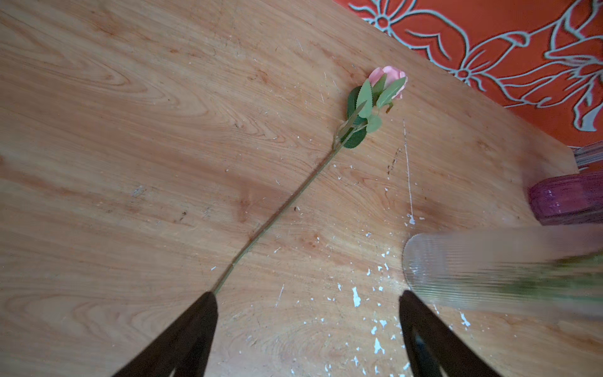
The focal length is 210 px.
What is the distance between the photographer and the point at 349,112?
0.308 meters

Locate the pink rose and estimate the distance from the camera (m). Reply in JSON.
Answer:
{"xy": [388, 82], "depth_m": 0.335}

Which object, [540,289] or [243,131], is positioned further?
[243,131]

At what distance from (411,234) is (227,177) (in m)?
0.266

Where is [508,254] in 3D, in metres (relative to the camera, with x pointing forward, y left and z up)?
(0.201, -0.192, -0.065)

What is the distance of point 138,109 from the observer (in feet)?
0.770

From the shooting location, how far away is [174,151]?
9.23 inches

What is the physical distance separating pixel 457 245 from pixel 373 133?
0.617ft

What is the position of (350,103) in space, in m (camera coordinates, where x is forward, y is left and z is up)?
(0.309, -0.064, 0.106)

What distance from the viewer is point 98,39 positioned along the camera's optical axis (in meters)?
0.243

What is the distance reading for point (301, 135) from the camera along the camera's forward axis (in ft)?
0.977

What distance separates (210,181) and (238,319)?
0.136 meters

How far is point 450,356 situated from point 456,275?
0.713 feet

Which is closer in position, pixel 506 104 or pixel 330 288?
pixel 330 288

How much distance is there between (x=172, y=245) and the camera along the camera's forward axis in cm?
20.8

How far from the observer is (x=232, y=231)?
230mm

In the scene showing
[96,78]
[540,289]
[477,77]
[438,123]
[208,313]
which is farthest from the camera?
[477,77]

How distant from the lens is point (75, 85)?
0.221 metres
